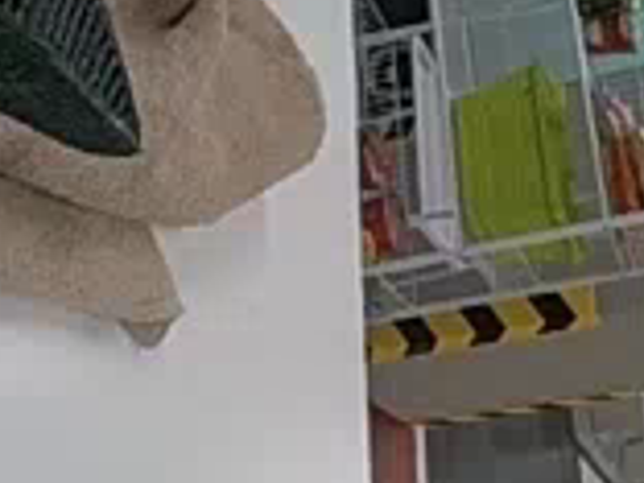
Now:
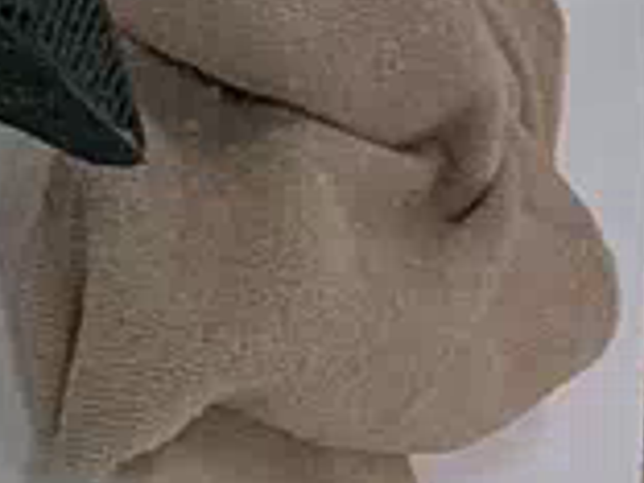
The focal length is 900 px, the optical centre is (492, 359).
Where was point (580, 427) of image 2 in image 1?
[301, 235]
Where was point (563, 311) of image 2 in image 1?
[274, 116]
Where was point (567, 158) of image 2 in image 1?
out of view
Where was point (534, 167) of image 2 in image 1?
out of view
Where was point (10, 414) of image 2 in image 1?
out of view
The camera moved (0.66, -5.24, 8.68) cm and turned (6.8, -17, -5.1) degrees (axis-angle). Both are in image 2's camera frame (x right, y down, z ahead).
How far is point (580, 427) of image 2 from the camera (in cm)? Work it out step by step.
Match in image 1: (301, 235)
Lens distortion: small
Without the rotation = (301, 235) rotated by (-6.8, 17, 5.1) degrees = (578, 340)
Disparity in y = 340 - 427 = -87 px
Pixels from centre = 340 - 359 = -19 px
Depth = (focal length × move down - pixels from centre × move ahead) / disparity = (900 × (-5.24) - (-19) × 8.68) / (-87) = (-4716 - (-164.92)) / (-87) = -4551.08 / (-87) = 52.3 cm
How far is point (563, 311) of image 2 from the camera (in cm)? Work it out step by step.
Match in image 1: (274, 116)
Lens distortion: small
Without the rotation = (274, 116) rotated by (-6.8, 17, 5.1) degrees = (564, 227)
Disparity in y = 227 - 311 = -84 px
Pixels from centre = 227 - 359 = -132 px
Depth = (focal length × move down - pixels from centre × move ahead) / disparity = (900 × (-5.24) - (-132) × 8.68) / (-84) = (-4716 - (-1145.76)) / (-84) = -3570.24 / (-84) = 42.5 cm
